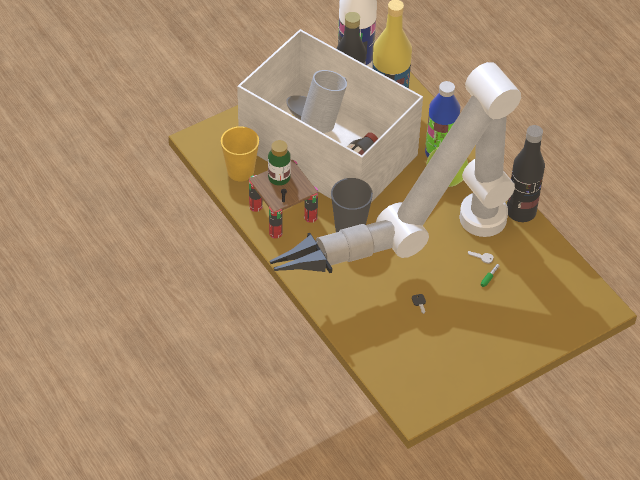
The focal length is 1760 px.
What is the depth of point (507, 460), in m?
4.055
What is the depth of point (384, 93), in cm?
348.0
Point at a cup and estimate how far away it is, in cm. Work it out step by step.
Location: (240, 152)
Edges: (240, 126), (240, 180)
Size in the image = 180 - 126 = 54 px
True size ~ 10.6 cm
Distance from the camera = focal length * true size / size in the image = 1760 * 10.6 / 54 = 345.5 cm
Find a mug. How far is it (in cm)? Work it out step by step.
Location: (324, 100)
Edges: (315, 128), (332, 71)
Size in the image = sqrt((332 - 315)**2 + (128 - 71)**2) = 59 px
True size ~ 11.5 cm
Distance from the camera = focal length * true size / size in the image = 1760 * 11.5 / 59 = 343.1 cm
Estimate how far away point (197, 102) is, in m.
4.742
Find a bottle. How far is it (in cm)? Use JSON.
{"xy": [441, 116], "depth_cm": 343.3}
